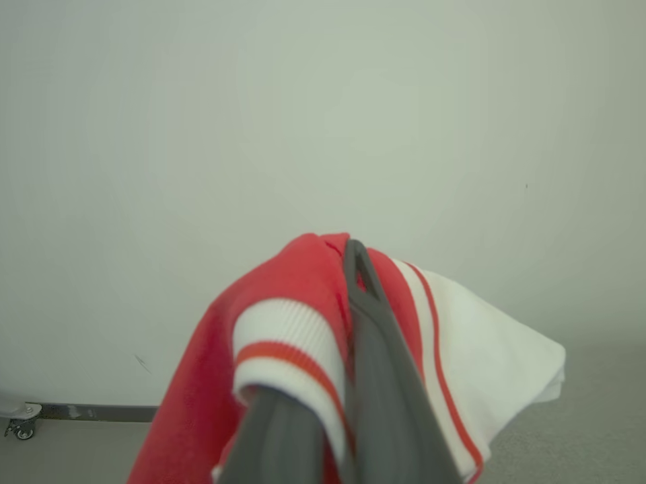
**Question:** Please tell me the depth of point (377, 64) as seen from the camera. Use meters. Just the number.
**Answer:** 0.596

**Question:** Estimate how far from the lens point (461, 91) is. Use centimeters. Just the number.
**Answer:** 60.4

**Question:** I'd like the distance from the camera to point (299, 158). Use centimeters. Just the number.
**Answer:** 64.9

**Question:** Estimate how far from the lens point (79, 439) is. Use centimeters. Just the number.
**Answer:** 77.9

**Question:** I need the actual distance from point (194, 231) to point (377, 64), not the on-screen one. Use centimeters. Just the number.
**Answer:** 48.3

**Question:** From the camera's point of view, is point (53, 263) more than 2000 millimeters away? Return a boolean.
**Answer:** False

